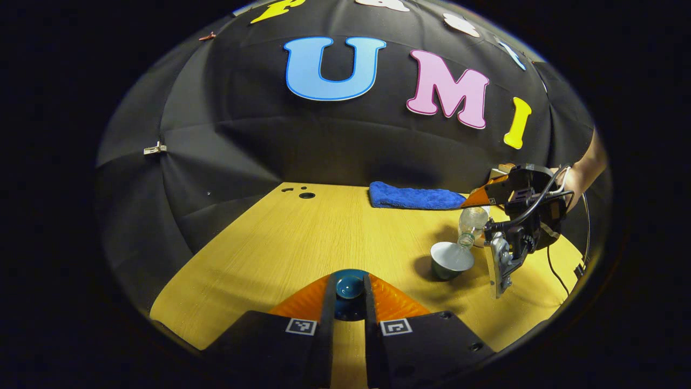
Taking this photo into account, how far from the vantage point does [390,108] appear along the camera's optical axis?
1.574 ft

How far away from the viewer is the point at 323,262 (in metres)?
0.265

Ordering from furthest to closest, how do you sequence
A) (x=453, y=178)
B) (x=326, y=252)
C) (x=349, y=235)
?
(x=453, y=178) → (x=349, y=235) → (x=326, y=252)

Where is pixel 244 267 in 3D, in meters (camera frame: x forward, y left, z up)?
(0.222, 0.165, -0.131)

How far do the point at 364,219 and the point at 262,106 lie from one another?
1.720ft

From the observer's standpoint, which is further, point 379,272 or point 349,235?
point 349,235

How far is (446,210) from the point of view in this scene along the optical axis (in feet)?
1.636

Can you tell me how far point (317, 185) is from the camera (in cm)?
67.0

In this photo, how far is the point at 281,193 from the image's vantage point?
0.578 metres

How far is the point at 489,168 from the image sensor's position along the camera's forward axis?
56.6 centimetres

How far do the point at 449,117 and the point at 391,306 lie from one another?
66.4 cm

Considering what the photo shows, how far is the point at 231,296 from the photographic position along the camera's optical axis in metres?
0.159

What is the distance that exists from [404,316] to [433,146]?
625 millimetres

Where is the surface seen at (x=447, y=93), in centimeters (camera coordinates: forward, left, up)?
(42.1, -36.3, 41.7)

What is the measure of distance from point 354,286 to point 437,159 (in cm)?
61.6

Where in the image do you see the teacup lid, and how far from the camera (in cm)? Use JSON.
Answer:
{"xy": [349, 285], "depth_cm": 12.1}

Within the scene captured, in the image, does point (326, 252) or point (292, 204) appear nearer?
point (326, 252)

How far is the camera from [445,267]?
203 millimetres
